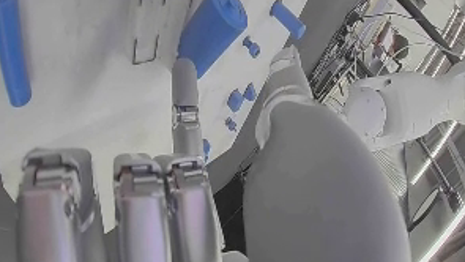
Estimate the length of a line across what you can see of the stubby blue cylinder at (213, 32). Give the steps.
True size ≈ 3.0 cm
Endpoints: (193, 14), (227, 45)
Apparent size = √((227 − 193)² + (45 − 14)²) = 46 px
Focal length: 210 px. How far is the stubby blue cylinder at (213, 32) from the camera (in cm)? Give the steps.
Distance = focal length × true size / apparent size = 210 × 3.0 / 46 = 13.7 cm
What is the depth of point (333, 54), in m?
0.673
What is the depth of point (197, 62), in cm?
16.0
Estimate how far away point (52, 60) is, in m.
0.101
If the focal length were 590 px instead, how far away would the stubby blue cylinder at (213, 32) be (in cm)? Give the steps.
Distance = focal length × true size / apparent size = 590 × 3.0 / 46 = 38.5 cm
